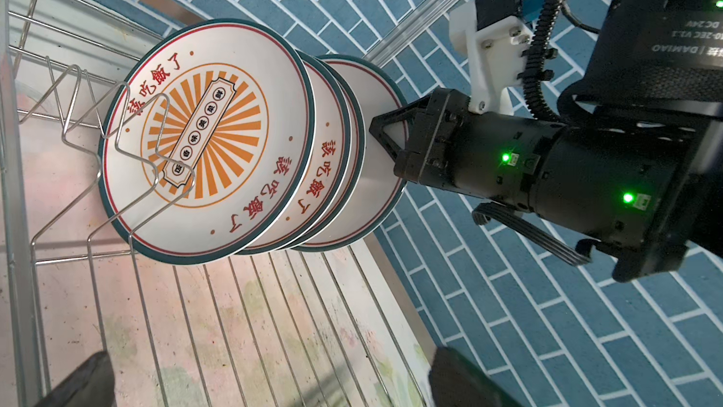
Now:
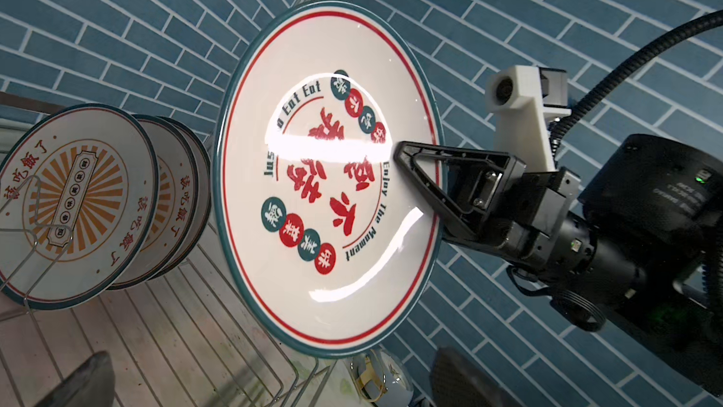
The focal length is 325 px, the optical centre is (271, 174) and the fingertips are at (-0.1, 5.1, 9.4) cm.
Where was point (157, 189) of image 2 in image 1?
[307, 152]
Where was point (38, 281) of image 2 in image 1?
[148, 221]
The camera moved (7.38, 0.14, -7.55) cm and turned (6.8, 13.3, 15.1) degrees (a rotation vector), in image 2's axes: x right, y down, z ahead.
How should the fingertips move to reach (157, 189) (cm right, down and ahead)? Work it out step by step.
Match in image 1: (307, 152)
Lens distortion: small
Without the rotation = (307, 152) rotated by (-6.8, -13.3, -15.1) degrees = (230, 192)
Shift in x = 230 - 157 = 73 px
Pixels from centre = 230 - 271 = -41 px
Depth = (focal length * move right - pixels from centre * move ahead) / shift = (325 * 7.38 - (-41) * (-7.55)) / 73 = (2398.5 - 309.55) / 73 = 2088.95 / 73 = 28.6 cm
Right of the camera = (x - centre x) * depth / focal length = (157 - 271) * 28.6 / 325 = -10.0 cm
Down from the camera = (y - centre y) * depth / focal length = (189 - 174) * 28.6 / 325 = 1.3 cm
Offset = (right, down, depth) - fingertips = (-10.0, 1.3, 28.6) - (-0.1, 5.1, 9.4) = (-9.9, -3.8, 19.2) cm
Between the fingers? no
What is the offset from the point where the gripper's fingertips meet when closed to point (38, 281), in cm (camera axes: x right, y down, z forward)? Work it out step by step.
Match in image 1: (148, 221)
Lens distortion: small, but non-square pixels can throw off triangulation
Depth by eye ~ 27.4 cm
Right of the camera ~ -19.6 cm
Down from the camera ~ 8.3 cm
Offset = (right, down, depth) - fingertips = (-19.6, 8.3, 27.4) - (-0.1, 5.1, 9.4) = (-19.5, 3.2, 18.0) cm
Between the fingers? no
